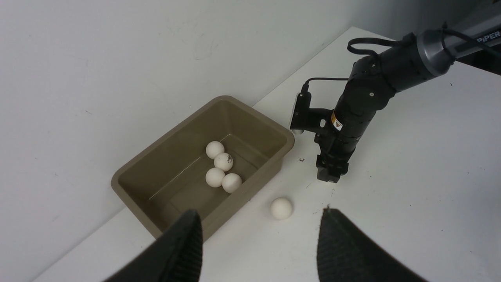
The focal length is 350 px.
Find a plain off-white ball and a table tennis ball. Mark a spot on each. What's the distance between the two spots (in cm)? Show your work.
Plain off-white ball: at (280, 208), depth ≈ 62.6 cm
Table tennis ball: at (214, 175), depth ≈ 69.4 cm
Offset across the image ≈ 13.5 cm
Depth offset = 69.4 − 62.6 = 6.8 cm
Distance = √(offset across the image² + depth offset²) = √(13.5² + 6.8²) = 15.1 cm
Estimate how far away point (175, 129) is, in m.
0.716
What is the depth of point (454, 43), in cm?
40.3
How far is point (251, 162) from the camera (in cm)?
74.7
